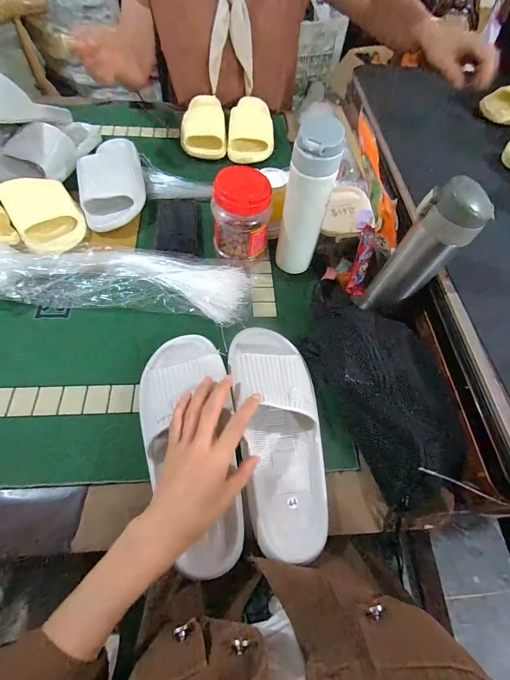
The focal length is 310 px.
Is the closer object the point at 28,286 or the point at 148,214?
the point at 28,286

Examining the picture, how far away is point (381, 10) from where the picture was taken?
67.9 cm

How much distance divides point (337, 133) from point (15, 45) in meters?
1.43

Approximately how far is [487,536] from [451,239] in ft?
3.39

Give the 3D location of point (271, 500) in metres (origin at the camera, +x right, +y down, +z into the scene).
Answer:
(0.018, 0.185, 0.358)

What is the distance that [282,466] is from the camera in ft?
1.25

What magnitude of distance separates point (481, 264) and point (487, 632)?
0.94 m

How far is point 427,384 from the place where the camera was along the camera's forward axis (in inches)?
16.41

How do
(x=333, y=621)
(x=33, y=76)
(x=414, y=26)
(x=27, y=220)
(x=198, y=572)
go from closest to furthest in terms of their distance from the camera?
(x=333, y=621)
(x=198, y=572)
(x=27, y=220)
(x=414, y=26)
(x=33, y=76)

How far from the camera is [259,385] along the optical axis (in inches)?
14.90

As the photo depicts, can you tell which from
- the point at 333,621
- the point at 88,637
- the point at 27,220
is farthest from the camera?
the point at 27,220

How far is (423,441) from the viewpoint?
0.40 meters

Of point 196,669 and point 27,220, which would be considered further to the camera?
point 27,220

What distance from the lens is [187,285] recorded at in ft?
1.65

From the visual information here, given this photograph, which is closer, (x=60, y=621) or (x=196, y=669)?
(x=196, y=669)

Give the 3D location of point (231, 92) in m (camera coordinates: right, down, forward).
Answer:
(-0.060, -0.644, 0.810)

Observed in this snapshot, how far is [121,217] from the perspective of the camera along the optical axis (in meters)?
0.57

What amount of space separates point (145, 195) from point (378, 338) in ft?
1.63

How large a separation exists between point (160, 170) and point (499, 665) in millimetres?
1432

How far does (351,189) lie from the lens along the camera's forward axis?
21.97 inches

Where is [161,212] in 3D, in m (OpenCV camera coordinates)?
(-0.182, -0.249, 0.609)

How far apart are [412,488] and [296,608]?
0.637 ft

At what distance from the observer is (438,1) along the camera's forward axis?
129.3 centimetres
